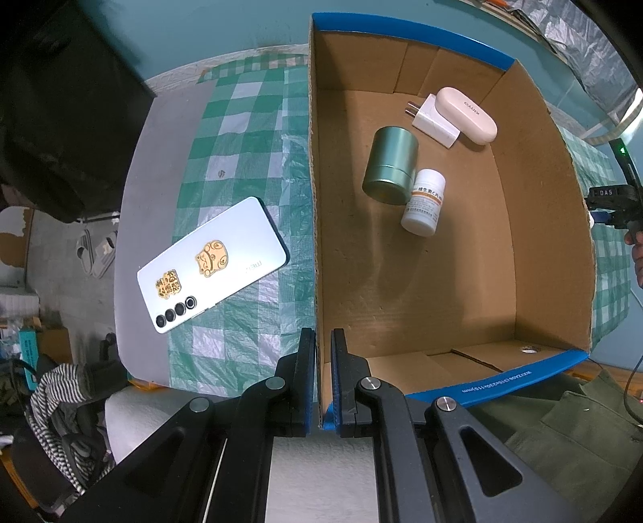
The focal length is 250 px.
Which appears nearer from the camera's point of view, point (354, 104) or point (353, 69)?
point (353, 69)

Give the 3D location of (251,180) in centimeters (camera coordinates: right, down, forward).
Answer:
(-6.9, -9.0, 22.9)

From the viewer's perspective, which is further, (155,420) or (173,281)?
(155,420)

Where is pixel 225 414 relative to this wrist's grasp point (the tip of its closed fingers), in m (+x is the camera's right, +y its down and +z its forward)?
(-0.031, 0.013, -0.063)

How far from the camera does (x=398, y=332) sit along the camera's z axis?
0.697 feet

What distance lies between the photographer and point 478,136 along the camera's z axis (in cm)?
18.4

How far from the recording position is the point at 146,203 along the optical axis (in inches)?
8.99

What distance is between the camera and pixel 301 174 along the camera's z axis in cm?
22.8

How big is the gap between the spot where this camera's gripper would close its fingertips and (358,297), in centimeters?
9.2

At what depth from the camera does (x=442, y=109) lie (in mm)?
190

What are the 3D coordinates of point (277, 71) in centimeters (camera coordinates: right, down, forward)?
(-5.6, -26.0, 24.2)

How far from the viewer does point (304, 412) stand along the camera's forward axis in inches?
2.74

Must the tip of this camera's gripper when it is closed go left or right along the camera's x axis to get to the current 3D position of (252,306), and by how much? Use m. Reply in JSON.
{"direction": "left", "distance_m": 0.061}

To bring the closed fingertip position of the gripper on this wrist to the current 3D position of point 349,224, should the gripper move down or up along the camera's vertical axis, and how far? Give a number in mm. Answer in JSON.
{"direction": "up", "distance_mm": 77}

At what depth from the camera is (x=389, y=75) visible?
20.5 centimetres

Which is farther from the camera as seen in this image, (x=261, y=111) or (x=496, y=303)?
(x=261, y=111)

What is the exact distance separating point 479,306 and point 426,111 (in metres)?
0.211

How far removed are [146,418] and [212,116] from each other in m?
0.904

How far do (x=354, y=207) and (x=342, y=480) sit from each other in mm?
623

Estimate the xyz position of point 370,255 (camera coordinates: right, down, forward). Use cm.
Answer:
(4.5, -1.4, 21.9)

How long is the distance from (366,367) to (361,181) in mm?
183

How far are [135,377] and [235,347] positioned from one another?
150 mm

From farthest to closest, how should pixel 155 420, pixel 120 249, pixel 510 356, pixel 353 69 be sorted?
pixel 155 420, pixel 120 249, pixel 353 69, pixel 510 356

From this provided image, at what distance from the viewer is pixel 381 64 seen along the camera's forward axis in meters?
0.188

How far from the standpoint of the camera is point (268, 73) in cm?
24.2

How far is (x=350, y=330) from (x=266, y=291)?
0.083 metres

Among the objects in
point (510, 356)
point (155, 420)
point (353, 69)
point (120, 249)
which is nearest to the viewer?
point (510, 356)
